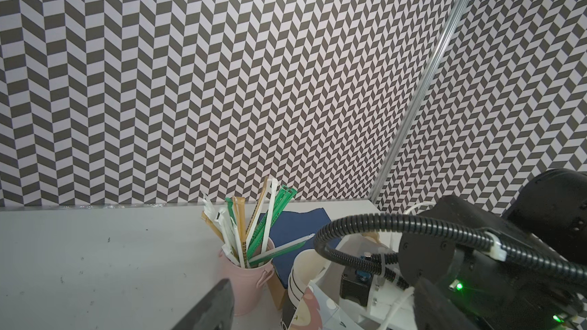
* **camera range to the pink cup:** 40 cm.
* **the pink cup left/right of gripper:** Left.
